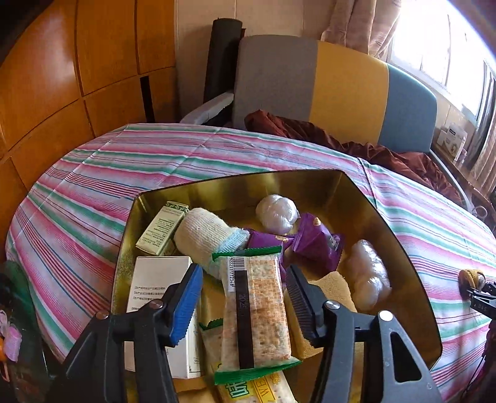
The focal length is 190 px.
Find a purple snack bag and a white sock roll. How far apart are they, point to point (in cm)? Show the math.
Purple snack bag: pixel (312, 244), depth ≈ 18.2 cm
White sock roll: pixel (208, 237), depth ≈ 17.1 cm
Offset across the image ≈ 10.3 cm
Depth offset = 18.2 - 17.1 = 1.1 cm
Total distance = sqrt(offset across the image^2 + depth offset^2) = sqrt(10.3^2 + 1.1^2) = 10.4 cm
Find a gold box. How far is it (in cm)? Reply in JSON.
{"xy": [381, 237], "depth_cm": 17.5}
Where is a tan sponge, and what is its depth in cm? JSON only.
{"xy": [333, 286], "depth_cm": 13.9}
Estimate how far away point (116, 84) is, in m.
0.568
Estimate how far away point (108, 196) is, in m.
0.272
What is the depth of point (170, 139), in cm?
40.0
